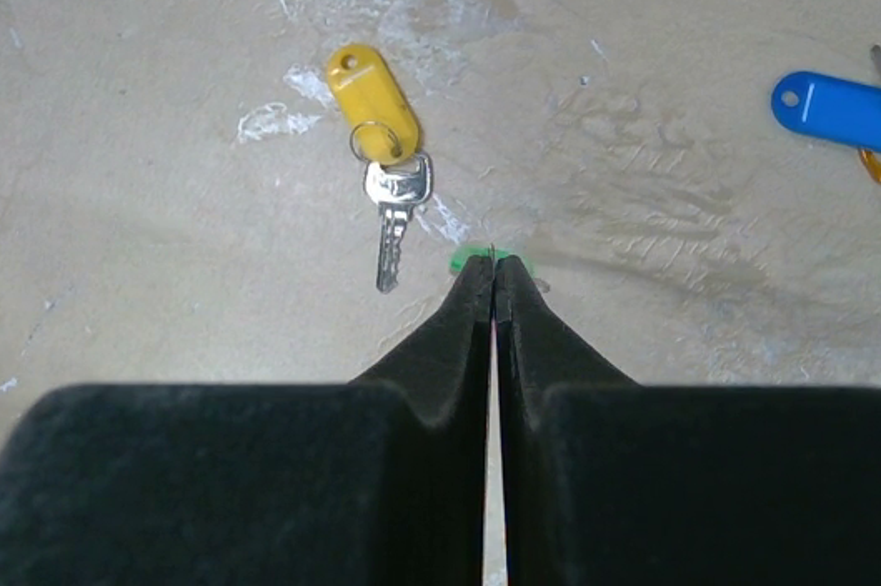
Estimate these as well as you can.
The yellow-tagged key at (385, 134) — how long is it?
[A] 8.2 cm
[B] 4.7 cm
B

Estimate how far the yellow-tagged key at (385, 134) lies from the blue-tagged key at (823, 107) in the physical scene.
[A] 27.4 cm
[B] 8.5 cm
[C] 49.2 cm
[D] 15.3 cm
D

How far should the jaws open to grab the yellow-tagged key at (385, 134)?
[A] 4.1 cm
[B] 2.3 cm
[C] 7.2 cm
B

